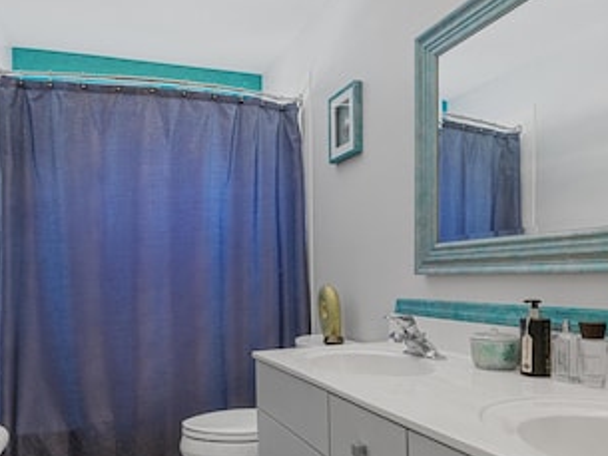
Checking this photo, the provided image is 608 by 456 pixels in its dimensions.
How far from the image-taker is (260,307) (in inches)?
101

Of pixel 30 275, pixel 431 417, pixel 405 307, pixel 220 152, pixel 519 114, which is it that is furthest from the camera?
pixel 220 152

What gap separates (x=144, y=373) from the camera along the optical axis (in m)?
2.31

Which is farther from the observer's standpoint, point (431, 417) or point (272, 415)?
point (272, 415)

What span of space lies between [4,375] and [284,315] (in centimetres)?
133

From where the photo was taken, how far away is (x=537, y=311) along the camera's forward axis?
1.27 meters

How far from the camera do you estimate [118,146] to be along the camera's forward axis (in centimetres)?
245

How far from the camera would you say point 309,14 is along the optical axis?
2.72 metres

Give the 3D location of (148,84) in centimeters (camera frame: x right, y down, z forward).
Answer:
(-75, -66, 253)

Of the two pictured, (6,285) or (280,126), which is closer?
(6,285)

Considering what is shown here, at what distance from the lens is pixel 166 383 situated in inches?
92.3

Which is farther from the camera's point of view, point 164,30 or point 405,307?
point 164,30

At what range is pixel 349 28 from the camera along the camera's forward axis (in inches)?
92.7

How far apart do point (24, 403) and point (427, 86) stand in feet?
6.75

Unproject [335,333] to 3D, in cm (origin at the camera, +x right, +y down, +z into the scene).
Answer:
(12, 44, 212)

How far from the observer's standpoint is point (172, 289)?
95.9 inches

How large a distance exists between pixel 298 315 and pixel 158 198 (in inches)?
35.5

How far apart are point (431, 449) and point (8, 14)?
8.86 feet

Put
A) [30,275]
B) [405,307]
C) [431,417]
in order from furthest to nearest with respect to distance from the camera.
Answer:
[30,275] > [405,307] > [431,417]

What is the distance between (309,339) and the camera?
2269mm

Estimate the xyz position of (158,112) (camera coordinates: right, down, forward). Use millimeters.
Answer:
(-713, -536, 2543)

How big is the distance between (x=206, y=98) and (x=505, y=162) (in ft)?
5.18

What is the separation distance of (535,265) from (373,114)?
97 cm
